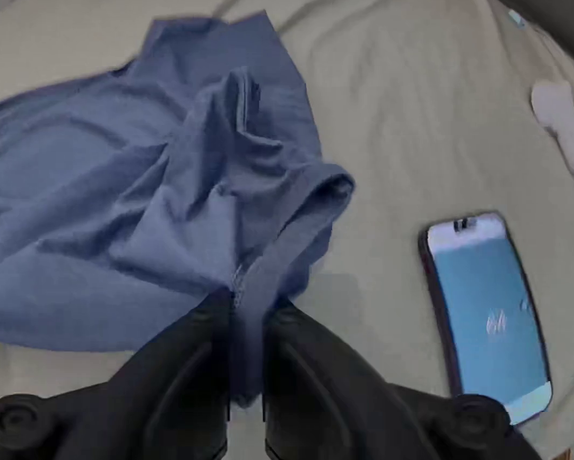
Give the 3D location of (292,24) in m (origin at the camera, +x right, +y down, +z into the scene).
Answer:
(0.015, -0.273, 0.349)

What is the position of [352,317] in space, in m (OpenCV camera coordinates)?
(0.043, 0.056, 0.193)

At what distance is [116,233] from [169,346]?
0.152m

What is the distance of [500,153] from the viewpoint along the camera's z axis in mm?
256

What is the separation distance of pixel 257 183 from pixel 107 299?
0.418 feet

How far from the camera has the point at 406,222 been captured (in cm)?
22.4

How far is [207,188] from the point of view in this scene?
0.202 meters

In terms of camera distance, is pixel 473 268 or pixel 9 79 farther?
pixel 9 79

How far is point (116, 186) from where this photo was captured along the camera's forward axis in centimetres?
21.4

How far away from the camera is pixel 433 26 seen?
0.363 m

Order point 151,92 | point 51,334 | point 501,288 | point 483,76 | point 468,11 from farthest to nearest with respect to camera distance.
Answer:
point 468,11 → point 483,76 → point 151,92 → point 501,288 → point 51,334

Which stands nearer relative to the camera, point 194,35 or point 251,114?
point 251,114

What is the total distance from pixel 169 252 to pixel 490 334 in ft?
0.708

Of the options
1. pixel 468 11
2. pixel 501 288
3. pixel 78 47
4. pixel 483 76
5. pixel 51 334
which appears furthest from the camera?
pixel 468 11

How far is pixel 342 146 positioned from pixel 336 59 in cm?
13.5

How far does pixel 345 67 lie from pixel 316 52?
0.043 meters

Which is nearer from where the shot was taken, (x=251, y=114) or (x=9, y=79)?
(x=251, y=114)

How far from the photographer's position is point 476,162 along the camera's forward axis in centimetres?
25.0

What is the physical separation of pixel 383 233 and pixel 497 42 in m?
0.411

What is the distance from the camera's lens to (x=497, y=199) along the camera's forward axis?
23.3 cm

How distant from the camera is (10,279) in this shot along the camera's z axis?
16.0 cm

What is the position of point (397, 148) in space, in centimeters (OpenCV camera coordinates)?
(9.9, -6.8, 25.5)

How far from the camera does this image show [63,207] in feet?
0.648
